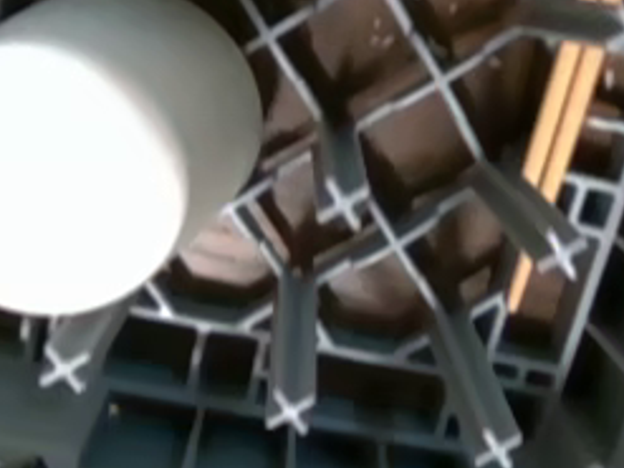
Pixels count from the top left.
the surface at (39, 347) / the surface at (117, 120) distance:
14 centimetres
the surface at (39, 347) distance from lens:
28 centimetres
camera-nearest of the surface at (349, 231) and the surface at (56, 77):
the surface at (56, 77)
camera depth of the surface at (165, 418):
28 centimetres
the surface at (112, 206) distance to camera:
17 centimetres
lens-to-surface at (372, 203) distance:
26 centimetres
